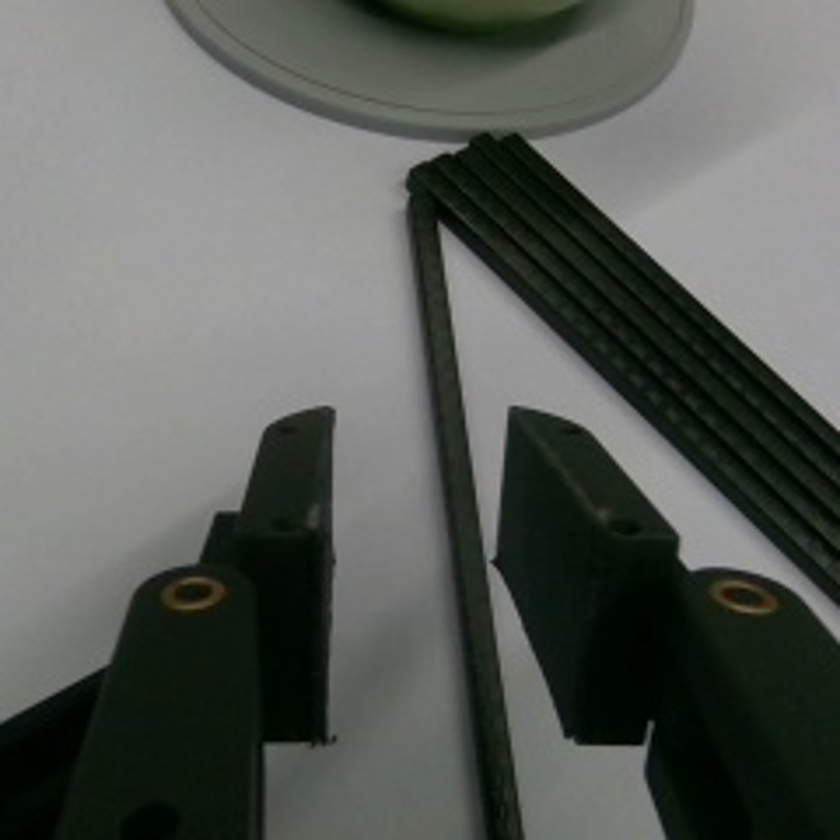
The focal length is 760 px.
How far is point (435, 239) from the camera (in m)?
0.168
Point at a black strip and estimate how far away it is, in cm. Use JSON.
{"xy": [460, 484], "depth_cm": 14.2}
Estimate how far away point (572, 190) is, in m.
0.178
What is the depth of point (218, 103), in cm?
18.7
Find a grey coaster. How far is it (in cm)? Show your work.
Pixel: (397, 78)
Endpoints: (236, 70), (666, 70)
Size in the image = 666 - 236 = 430 px
Actual size: about 11.4 cm
Distance from the camera = focal length * actual size / size in the image = 760 * 11.4 / 430 = 20.1 cm
